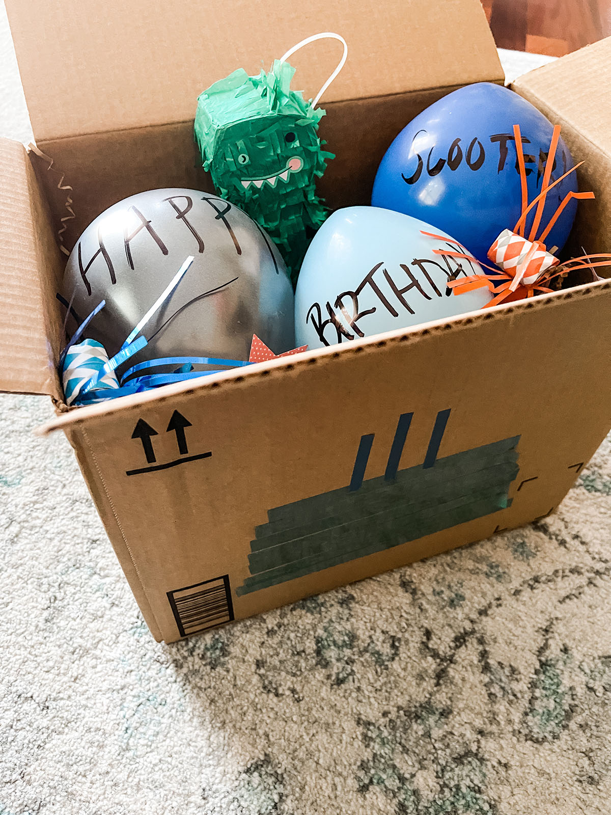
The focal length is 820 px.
[INFO] the dark blue balloon at x=474, y=167 breadth (centimetres): 15.4
[INFO] the silver balloon at x=203, y=293 width (centimetres): 16.5
[INFO] d(the red polka dot paper star at x=267, y=353, the dark blue balloon at x=474, y=167) (centimetres): 22.6
